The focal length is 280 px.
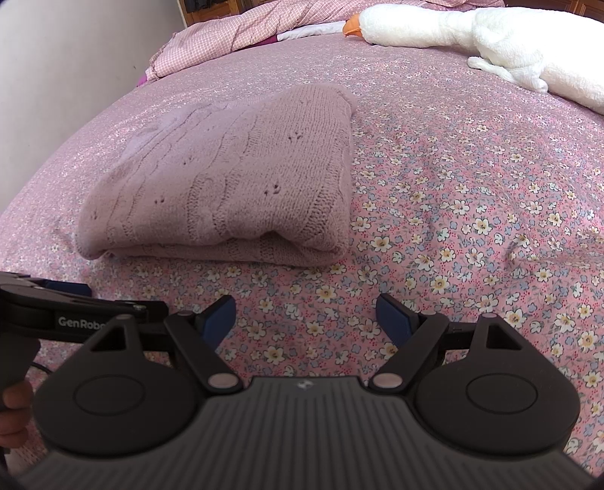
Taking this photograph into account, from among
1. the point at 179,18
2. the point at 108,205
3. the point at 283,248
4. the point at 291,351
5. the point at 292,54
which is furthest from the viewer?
the point at 179,18

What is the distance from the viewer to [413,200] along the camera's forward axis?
7.00 inches

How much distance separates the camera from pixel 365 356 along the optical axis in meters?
0.120

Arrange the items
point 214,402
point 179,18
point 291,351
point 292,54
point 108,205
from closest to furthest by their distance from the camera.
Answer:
point 214,402 → point 291,351 → point 108,205 → point 292,54 → point 179,18

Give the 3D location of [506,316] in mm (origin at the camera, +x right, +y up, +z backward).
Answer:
(101, -41, -112)

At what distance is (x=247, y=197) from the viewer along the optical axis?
0.459ft

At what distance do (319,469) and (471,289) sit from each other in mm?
127

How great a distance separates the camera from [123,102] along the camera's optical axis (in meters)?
0.784

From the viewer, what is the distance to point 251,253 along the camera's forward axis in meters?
0.157

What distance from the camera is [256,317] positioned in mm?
144

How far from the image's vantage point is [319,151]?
152 millimetres

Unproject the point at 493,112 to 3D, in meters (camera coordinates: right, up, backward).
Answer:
(0.219, 0.144, -0.252)

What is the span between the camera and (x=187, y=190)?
15.6 cm

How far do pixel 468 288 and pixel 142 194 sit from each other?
21.2cm

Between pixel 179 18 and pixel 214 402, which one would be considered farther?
pixel 179 18

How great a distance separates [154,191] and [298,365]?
0.457ft

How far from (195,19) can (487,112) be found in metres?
3.770

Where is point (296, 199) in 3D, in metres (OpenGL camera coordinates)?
(-0.005, 0.017, -0.132)

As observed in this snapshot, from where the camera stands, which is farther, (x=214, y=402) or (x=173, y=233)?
(x=173, y=233)

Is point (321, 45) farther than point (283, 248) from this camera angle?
Yes

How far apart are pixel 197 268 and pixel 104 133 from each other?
609 millimetres

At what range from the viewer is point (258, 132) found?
0.596 feet

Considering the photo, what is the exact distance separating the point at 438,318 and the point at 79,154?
0.730 metres
